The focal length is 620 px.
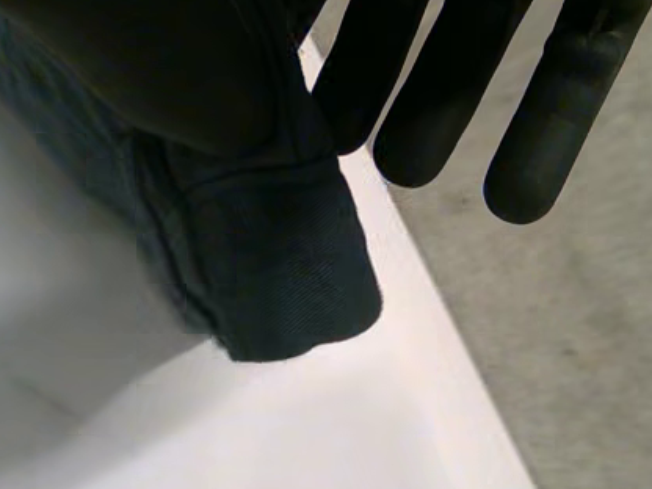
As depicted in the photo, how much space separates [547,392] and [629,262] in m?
0.173

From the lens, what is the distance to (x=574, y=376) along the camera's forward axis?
2.237 feet

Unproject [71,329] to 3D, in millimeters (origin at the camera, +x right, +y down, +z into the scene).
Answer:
(-136, 45, 334)

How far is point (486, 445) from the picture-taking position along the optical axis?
66.8cm

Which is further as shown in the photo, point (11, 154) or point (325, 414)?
point (325, 414)

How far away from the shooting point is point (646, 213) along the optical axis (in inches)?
24.38

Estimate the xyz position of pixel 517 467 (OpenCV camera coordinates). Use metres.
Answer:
(0.216, 0.251, 0.709)

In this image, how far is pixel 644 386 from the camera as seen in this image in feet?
2.125

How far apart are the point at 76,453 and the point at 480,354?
0.521 metres

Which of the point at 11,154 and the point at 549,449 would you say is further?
the point at 549,449

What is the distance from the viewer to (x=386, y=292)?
2.077 ft

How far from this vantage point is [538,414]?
0.709 metres

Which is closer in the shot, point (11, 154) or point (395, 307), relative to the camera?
point (11, 154)

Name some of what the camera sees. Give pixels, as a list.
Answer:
- garment (260, 256)

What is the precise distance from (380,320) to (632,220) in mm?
281

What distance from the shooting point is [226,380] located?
1.332 ft

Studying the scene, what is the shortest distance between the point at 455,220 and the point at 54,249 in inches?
19.02

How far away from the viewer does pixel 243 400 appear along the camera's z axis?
1.343 feet
